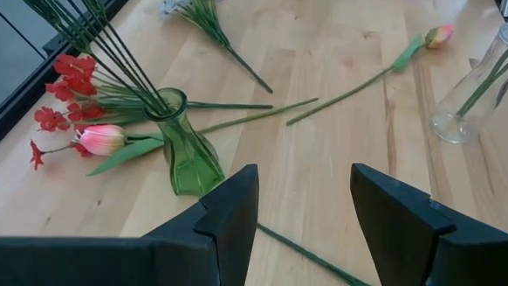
TCP lateral offset to the pink bud seen at (101, 138) (centimeters): left by 21
required lateral move for the green vase seen at (190, 154): left
claw tip to the bloom seen at (51, 119) distance (centimeters): 38
the pink bud seen at (101, 138) offset from fingertips along pointing direction (centimeters): 20
the green vase seen at (190, 154) ahead of fingertips along the tool axis (centimeters): 16
